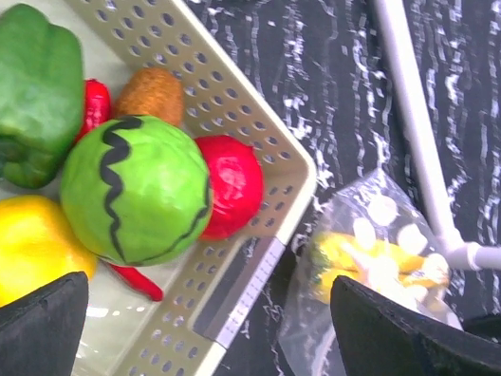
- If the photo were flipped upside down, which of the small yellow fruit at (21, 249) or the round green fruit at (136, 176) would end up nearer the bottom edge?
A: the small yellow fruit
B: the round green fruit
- B
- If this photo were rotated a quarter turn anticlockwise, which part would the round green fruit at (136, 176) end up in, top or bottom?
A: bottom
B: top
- A
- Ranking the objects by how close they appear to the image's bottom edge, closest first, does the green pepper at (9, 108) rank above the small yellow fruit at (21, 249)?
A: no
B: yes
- A
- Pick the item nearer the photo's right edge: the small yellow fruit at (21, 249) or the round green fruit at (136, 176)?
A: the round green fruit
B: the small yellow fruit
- A
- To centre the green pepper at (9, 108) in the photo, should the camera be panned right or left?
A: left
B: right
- A
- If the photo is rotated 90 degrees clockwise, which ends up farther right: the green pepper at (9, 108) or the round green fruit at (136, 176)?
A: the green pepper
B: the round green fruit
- A
